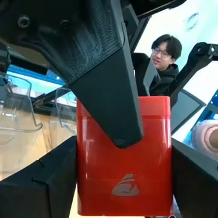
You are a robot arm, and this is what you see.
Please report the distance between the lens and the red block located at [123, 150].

About 8.7cm from the camera.

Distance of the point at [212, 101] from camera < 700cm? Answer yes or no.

yes

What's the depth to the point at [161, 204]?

8.6cm from the camera.

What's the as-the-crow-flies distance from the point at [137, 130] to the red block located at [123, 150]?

Somewhere around 1.5cm.

